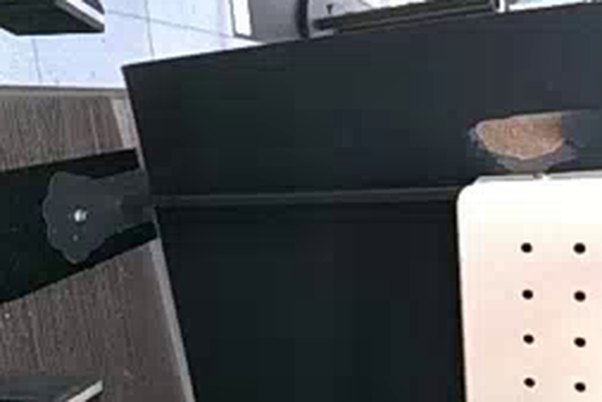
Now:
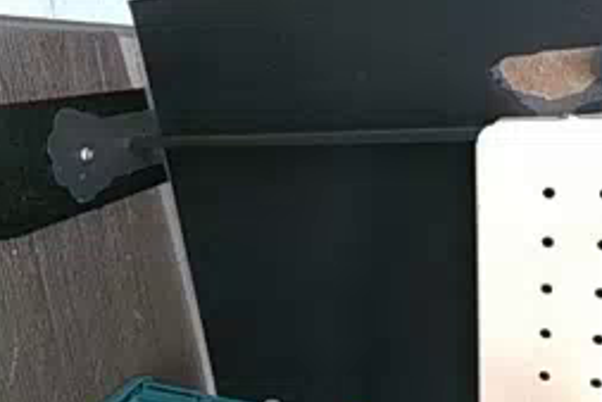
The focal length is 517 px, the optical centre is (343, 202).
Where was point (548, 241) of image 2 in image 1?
[528, 293]
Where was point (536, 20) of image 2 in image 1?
[508, 87]
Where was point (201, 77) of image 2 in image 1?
[191, 138]
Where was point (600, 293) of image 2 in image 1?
[579, 342]
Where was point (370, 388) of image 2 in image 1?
out of view
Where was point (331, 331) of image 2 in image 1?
[321, 384]
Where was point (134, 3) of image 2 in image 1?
[126, 69]
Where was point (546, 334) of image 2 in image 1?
[530, 383]
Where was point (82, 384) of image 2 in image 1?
out of view
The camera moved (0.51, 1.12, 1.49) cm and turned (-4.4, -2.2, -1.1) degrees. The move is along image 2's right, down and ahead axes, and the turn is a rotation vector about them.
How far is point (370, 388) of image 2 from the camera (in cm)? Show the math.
In image 1: out of view, so can't triangulate
Depth ≈ 42.1 cm
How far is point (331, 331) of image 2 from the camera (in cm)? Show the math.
In image 1: (321, 384)
Lens distortion: small
Without the rotation = (321, 384) rotated by (4.4, 2.2, 1.1) degrees = (338, 340)
Shift in y = 340 − 331 = 9 px, too small to triangulate
Depth ≈ 42.0 cm
